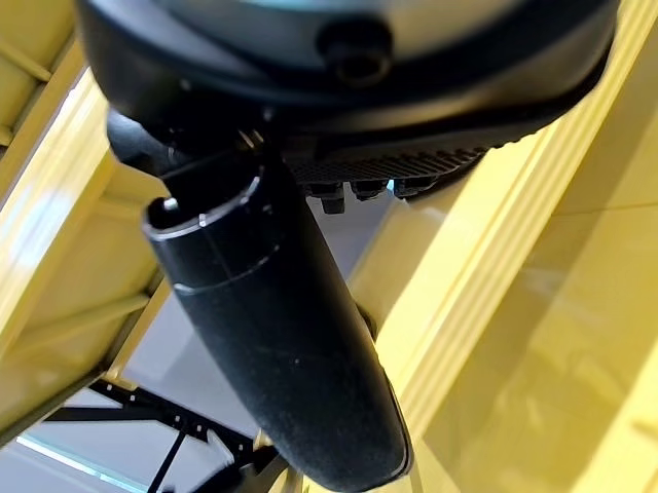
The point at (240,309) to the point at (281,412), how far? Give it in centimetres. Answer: 2.8 centimetres
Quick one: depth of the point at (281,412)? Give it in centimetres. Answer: 7.0 centimetres
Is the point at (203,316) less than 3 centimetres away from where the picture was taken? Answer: no
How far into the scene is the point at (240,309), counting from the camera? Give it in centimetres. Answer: 6.1 centimetres
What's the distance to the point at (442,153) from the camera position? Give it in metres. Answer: 0.069 metres
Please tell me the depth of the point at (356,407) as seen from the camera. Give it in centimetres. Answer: 7.4 centimetres
